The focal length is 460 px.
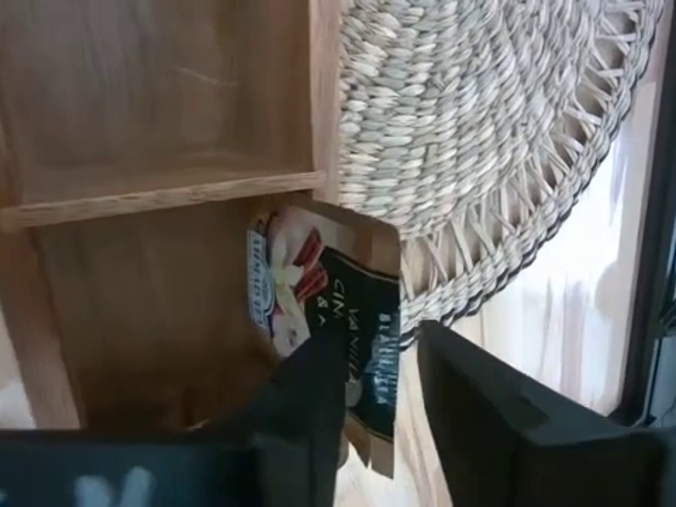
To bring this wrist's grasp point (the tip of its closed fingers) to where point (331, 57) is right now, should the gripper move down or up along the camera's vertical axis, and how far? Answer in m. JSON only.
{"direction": "up", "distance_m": 0.067}

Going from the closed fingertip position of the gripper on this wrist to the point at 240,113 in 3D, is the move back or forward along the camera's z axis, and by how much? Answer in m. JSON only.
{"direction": "forward", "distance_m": 0.028}

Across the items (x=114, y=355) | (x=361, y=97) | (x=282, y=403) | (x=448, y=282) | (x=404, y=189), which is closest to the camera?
(x=282, y=403)

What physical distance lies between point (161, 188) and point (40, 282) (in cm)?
3.1

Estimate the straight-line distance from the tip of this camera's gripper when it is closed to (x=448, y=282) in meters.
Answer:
0.134

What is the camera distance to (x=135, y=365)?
5.74 inches

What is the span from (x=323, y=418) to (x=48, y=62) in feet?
0.365

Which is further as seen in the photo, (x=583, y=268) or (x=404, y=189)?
(x=583, y=268)

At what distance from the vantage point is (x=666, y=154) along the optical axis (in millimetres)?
313

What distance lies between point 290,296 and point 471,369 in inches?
2.35

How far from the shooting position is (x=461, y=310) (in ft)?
0.811

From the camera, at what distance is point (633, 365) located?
0.402 metres

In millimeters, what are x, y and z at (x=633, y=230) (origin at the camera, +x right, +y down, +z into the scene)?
(217, -17, 333)

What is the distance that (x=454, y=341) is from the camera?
0.300ft

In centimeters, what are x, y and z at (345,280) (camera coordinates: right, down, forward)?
(0.2, 0.6, 10.5)

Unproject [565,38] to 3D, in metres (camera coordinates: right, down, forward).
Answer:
(0.112, -0.105, 0.223)

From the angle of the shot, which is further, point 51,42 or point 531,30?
point 531,30

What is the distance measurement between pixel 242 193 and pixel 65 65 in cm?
5.9

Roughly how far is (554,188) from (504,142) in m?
0.056

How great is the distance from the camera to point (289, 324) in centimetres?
12.8

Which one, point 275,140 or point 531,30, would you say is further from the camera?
point 531,30

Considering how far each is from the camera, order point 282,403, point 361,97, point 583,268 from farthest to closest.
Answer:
point 583,268
point 361,97
point 282,403

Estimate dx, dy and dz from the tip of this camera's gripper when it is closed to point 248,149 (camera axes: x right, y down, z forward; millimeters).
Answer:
(-37, -50, 26)

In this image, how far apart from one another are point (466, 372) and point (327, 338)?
0.029 metres

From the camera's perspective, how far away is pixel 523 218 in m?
0.252

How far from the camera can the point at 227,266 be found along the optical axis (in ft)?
0.498

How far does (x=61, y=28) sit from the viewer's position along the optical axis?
4.48 inches
